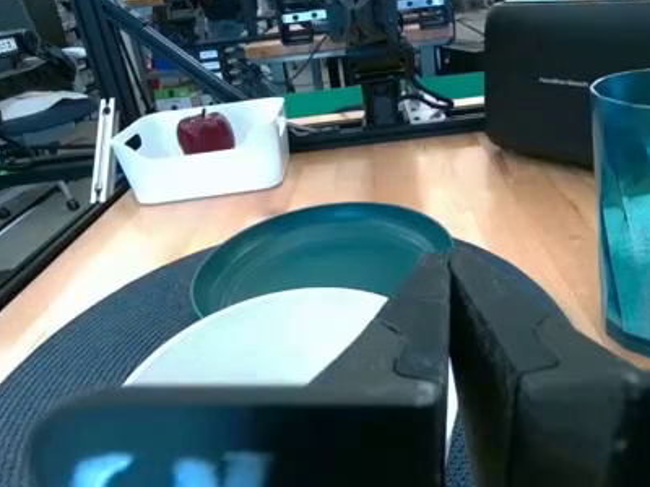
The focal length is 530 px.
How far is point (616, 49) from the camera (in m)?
0.51
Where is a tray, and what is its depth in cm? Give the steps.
Location: (203, 164)
Opposite edges: (120, 163), (287, 140)
Span in pixels = sqrt((287 - 120)**2 + (163 - 140)**2) = 169 px
Real span ~ 19.8 cm
Distance from the camera = focal length * real span / span in pixels = 530 * 19.8 / 169 = 62.1 cm
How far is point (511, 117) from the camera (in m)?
0.63
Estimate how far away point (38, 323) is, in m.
0.43
